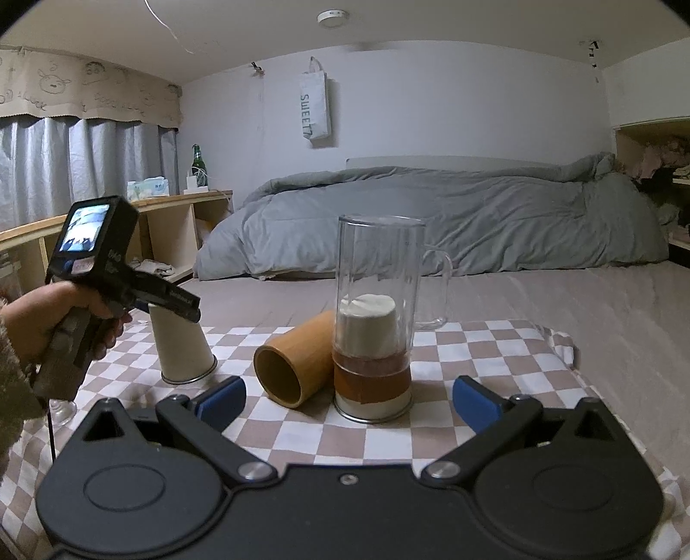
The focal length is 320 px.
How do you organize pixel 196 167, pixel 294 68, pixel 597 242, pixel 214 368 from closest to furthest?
pixel 214 368 → pixel 597 242 → pixel 294 68 → pixel 196 167

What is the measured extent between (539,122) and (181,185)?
1.795 meters

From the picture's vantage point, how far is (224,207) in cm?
141.3

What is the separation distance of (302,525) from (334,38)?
1.553 m

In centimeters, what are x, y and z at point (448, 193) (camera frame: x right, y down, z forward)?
(36.4, -39.9, 112.4)

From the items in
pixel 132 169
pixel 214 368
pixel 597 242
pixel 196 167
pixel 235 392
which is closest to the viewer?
pixel 235 392

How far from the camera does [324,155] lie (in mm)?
1322

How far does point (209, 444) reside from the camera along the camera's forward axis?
6.3 centimetres

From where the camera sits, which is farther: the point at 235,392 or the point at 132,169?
the point at 132,169

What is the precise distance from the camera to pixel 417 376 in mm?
347

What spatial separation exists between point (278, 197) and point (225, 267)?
345mm

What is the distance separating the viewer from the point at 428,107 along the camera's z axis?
1197 mm

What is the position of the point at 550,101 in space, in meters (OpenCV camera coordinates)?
(0.942, -0.937, 1.079)

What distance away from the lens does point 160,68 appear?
0.989m

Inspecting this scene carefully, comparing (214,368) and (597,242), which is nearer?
(214,368)

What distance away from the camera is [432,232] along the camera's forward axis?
3.329 feet

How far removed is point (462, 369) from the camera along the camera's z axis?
34.8cm

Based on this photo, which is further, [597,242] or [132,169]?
[132,169]

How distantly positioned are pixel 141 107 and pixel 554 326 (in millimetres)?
1709

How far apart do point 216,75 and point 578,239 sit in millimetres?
1775

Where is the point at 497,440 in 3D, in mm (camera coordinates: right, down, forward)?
(34, 33, 64)

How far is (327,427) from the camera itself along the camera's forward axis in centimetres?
28.2

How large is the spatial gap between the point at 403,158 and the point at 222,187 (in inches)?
34.11
